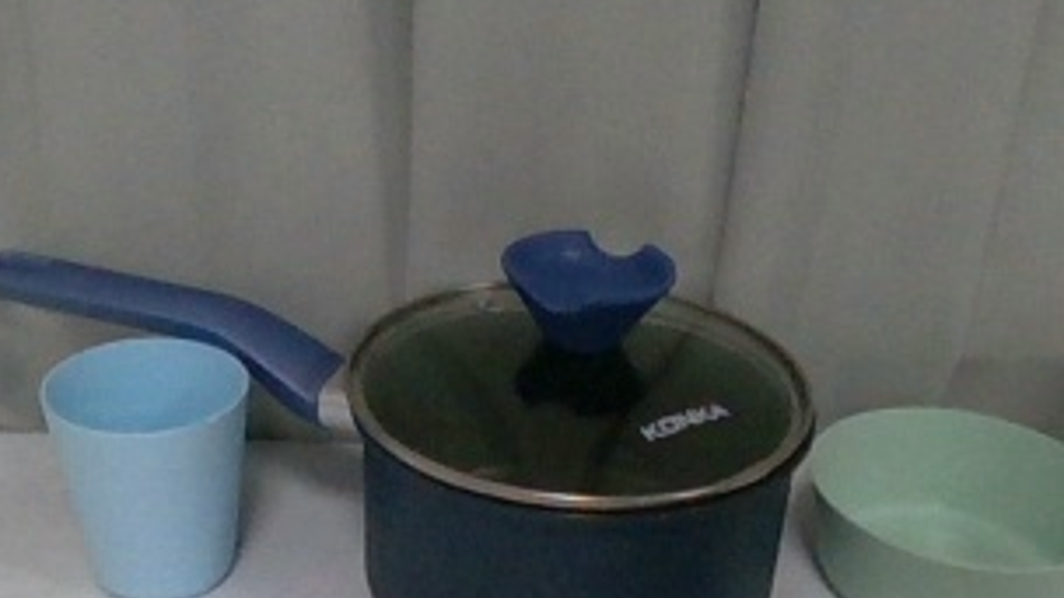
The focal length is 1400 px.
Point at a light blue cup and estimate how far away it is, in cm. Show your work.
Position in the image: (183, 526)
Edges: (64, 472), (239, 472)
Size in the image = 239 - 64 = 175 px
Physical size ≈ 6.4 cm
Distance from the camera = focal length * physical size / size in the image = 1400 * 6.4 / 175 = 51.2 cm
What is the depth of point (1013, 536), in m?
0.575
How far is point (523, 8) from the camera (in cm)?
51.3
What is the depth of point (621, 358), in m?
0.514
